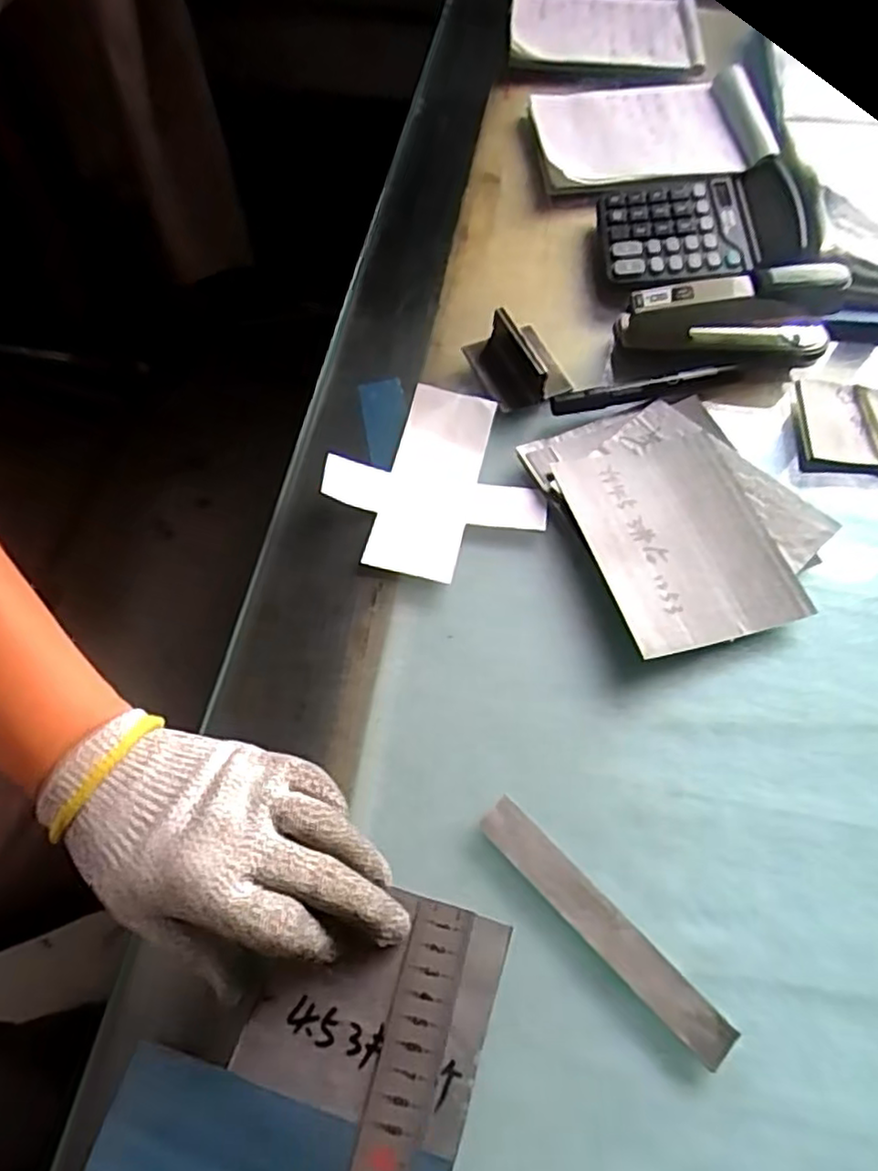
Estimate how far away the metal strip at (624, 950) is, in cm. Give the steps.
Endpoints: (489, 811), (728, 1054)
Actual span ~ 16.4 cm
Span in the image = sqrt((728 - 489)**2 + (1054 - 811)**2) = 341 px
Focal length ~ 680 px
Depth = focal length * actual span / span in the image = 680 * 16.4 / 341 = 32.7 cm
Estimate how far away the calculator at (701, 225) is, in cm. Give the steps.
Endpoints: (596, 245), (803, 208)
Actual span ~ 16.4 cm
Span in the image = sqrt((803 - 596)**2 + (245 - 208)**2) = 210 px
Depth = focal length * actual span / span in the image = 680 * 16.4 / 210 = 53.1 cm
